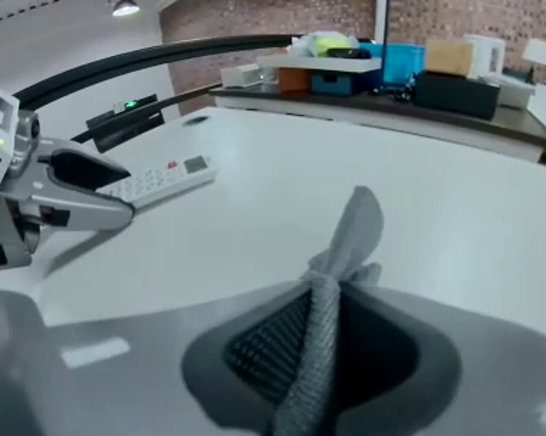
Depth reading at point 148,296? Measure in cm. Answer in JSON.
=> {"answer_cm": 15.4}
What's the length of the vector from point 158,92 to point 148,296? Measure in cm. Answer in JSON.
=> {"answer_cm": 661.2}
At what distance from the camera does point 193,175 appear? Measure in cm. Answer in JSON.
=> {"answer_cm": 24.4}
How far away does point 158,92 sit from the point where this was shot? Measure in cm. Answer in JSON.
=> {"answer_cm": 504.7}
